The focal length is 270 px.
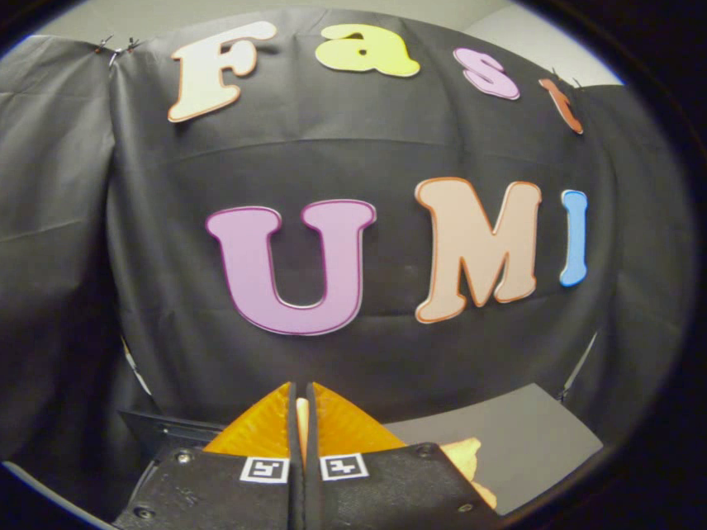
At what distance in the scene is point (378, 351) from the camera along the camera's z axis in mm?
540

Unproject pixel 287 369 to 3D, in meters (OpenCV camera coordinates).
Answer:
(-0.139, 0.265, 0.542)

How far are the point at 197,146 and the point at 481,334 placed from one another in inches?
29.37

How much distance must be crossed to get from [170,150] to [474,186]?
0.600 meters

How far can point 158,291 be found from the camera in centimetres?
46.1

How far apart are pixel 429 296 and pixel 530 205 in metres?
0.340

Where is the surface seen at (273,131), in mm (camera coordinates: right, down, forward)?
(-131, -276, 414)

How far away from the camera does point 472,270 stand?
0.510 meters

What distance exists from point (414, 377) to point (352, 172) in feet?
1.677

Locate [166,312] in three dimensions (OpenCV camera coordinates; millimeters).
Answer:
(-399, 118, 475)

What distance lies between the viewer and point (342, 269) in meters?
0.488

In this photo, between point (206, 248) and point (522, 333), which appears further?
point (522, 333)

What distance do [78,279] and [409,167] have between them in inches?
25.14

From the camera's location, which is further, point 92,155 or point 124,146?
point 124,146

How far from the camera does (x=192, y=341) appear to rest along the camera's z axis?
0.504 metres

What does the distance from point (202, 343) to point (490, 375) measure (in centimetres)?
72.1

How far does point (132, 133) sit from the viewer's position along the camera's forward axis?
35.7cm

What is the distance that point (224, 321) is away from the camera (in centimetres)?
51.3

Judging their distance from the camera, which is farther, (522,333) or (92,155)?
(522,333)

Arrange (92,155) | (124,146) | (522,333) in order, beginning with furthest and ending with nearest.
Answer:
(522,333)
(124,146)
(92,155)

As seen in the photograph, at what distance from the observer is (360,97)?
1.379ft

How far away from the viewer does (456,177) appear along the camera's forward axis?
0.468 metres

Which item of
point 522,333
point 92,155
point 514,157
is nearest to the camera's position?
point 92,155
